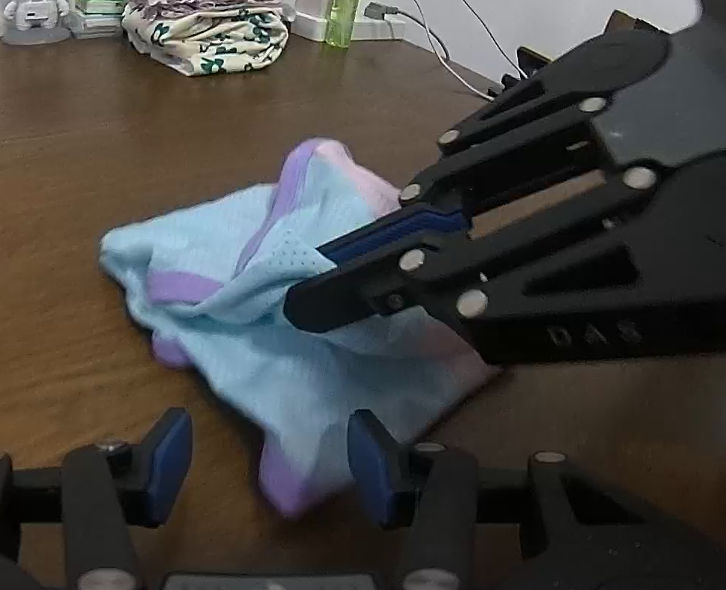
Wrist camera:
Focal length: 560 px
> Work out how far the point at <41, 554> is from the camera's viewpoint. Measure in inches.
5.1 inches
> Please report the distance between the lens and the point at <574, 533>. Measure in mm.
70 millimeters
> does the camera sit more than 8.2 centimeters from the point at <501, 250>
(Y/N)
Y
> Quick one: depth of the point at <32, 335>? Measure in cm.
19.3 centimeters
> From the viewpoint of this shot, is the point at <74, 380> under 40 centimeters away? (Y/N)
Y
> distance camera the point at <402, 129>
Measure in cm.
47.3 centimeters
